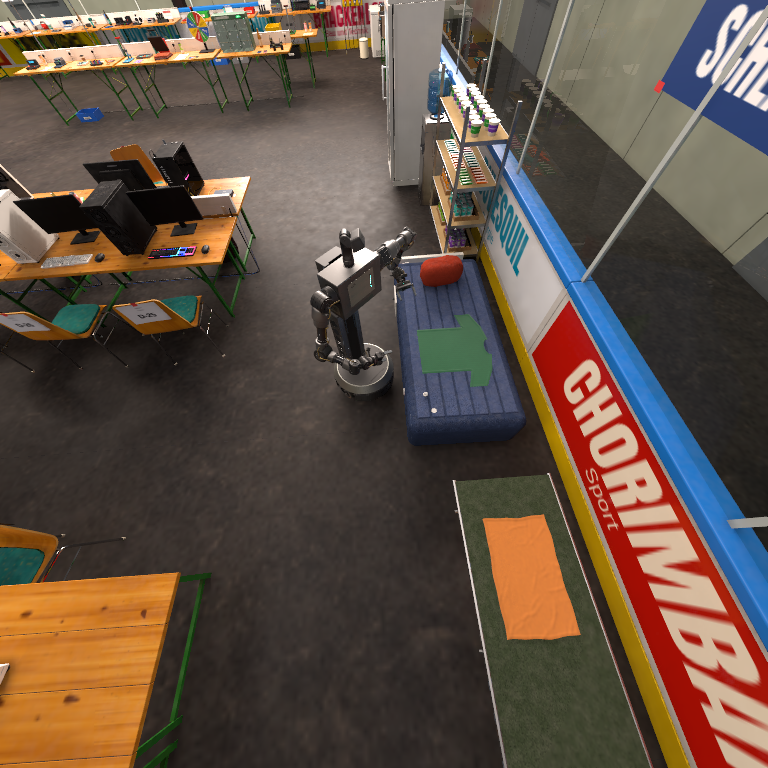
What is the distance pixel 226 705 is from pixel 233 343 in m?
2.850

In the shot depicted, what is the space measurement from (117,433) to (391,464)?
2.554 metres

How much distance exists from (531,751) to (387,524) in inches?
49.33

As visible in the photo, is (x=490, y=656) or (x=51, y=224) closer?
(x=490, y=656)

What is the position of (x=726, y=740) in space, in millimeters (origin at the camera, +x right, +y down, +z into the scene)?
(1486, 1546, 1233)

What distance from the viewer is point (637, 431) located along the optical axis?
1.556m

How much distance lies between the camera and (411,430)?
216.1 centimetres

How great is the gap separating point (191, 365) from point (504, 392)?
10.090 feet

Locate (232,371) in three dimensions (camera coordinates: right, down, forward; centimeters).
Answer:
(-156.1, -12.9, 293.0)

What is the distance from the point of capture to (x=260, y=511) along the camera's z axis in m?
2.244

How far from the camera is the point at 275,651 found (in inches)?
71.70

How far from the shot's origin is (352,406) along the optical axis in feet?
8.763

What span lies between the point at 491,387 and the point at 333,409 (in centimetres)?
140.3

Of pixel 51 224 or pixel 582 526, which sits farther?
pixel 51 224

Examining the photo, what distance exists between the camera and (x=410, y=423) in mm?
2167

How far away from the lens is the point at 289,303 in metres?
3.389

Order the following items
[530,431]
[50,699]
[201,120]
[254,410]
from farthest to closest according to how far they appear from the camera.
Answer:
[201,120], [254,410], [530,431], [50,699]

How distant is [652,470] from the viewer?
4.872 ft

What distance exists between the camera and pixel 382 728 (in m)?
1.634

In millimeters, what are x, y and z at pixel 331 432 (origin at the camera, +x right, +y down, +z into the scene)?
(-471, 435, 2550)

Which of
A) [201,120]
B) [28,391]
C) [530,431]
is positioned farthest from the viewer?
[201,120]

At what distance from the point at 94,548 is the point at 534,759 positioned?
3.069 m
